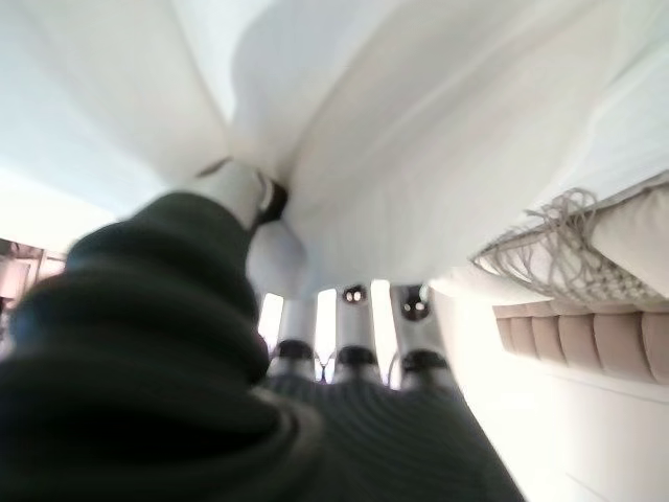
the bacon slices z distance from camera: Not in this picture
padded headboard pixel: (585,345)
